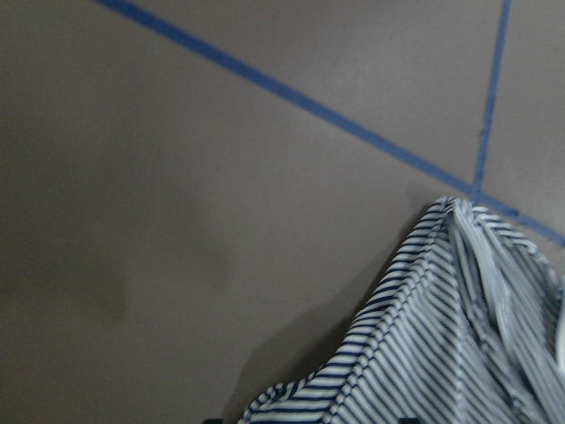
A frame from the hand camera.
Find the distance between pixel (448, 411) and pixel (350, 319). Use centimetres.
approx. 10 cm
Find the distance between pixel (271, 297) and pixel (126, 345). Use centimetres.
approx. 9 cm
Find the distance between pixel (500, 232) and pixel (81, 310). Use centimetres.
approx. 32 cm
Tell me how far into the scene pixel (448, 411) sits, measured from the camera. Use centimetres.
approx. 29 cm
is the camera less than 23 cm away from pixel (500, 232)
no
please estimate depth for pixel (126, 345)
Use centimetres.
approx. 23 cm
